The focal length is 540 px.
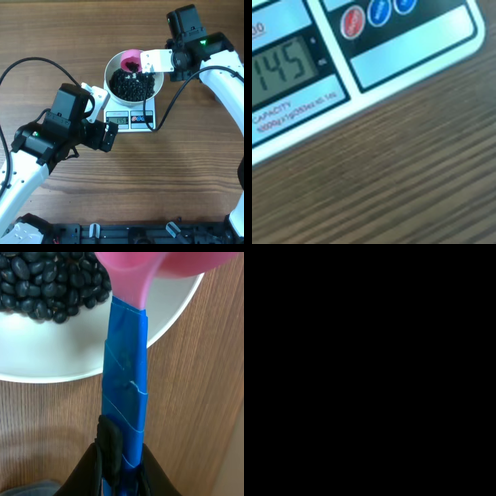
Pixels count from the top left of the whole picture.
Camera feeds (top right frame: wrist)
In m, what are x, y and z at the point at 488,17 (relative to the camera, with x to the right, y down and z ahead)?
(0.058, -0.055, 0.294)

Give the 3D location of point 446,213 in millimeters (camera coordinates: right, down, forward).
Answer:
(34, 45, 277)

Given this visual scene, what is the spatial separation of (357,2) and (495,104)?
0.092 metres

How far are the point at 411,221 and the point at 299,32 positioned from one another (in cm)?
10.6

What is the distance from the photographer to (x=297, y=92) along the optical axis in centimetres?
24.0

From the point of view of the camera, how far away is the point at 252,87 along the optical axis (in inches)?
9.16

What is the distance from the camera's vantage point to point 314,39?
0.243 m

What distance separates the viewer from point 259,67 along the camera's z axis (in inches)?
9.20

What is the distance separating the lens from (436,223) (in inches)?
10.83

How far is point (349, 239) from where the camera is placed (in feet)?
0.854

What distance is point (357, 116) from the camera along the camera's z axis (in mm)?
267

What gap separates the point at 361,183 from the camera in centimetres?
26.5
